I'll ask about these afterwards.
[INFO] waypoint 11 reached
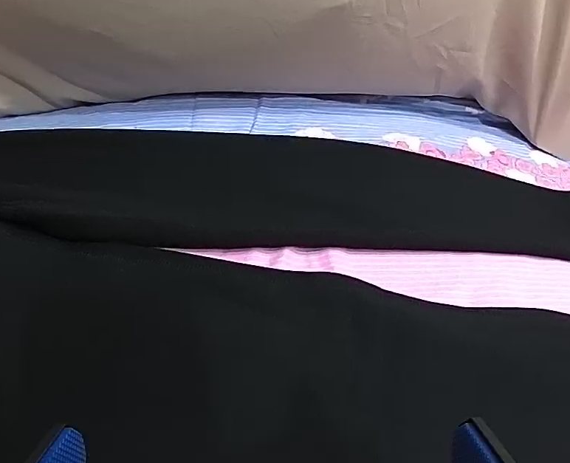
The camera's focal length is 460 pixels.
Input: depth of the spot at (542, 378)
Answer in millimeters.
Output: 219
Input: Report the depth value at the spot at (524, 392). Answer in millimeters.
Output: 211
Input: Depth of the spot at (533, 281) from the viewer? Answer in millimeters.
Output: 300
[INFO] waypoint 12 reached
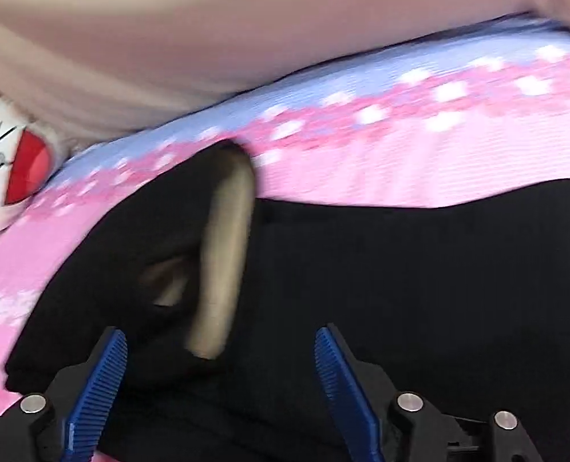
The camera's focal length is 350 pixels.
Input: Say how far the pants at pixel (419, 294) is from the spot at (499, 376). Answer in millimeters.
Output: 66
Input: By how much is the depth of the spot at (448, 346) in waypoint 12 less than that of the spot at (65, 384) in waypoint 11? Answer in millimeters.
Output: 29
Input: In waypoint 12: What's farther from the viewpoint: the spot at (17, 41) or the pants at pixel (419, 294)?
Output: spot at (17, 41)
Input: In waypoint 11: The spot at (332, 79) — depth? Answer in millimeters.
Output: 486
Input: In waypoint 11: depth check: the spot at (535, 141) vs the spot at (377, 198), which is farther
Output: spot at (535, 141)
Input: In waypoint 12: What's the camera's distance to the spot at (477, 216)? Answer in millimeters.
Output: 206
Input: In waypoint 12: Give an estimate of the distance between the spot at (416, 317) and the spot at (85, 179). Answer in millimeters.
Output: 643
